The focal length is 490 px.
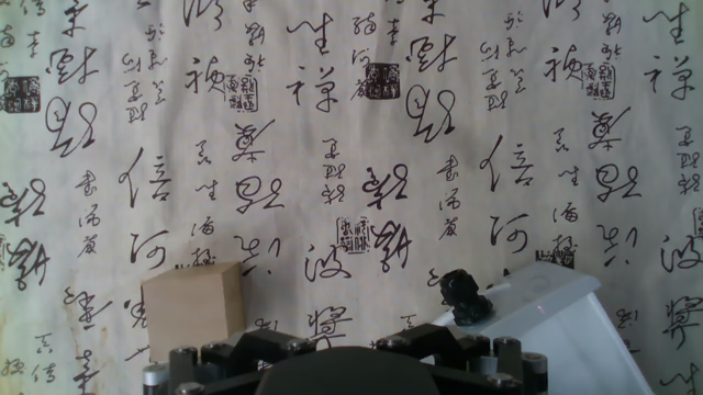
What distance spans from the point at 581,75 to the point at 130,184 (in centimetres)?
39.3

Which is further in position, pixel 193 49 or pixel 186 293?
pixel 193 49

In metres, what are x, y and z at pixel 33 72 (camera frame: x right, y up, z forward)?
(-0.269, 0.100, 0.416)

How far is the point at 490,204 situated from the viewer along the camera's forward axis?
0.423 meters

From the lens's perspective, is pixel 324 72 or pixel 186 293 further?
pixel 324 72

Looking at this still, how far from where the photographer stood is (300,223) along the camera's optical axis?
0.419 metres

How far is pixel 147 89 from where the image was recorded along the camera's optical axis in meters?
0.416

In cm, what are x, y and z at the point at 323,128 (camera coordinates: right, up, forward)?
(-2.7, 5.4, 42.2)

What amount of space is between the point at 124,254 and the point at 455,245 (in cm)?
27.8

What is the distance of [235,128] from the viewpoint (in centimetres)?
41.9

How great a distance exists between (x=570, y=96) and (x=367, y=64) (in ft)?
0.577

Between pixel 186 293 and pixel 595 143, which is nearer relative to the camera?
pixel 186 293

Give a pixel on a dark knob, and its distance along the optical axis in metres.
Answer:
[464, 296], 0.344 metres

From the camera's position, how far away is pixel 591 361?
40.3cm

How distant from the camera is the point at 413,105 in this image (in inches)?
16.63

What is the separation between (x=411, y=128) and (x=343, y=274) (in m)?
0.137

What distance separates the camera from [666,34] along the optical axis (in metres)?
0.428

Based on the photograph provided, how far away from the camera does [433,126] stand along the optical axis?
42.2 cm
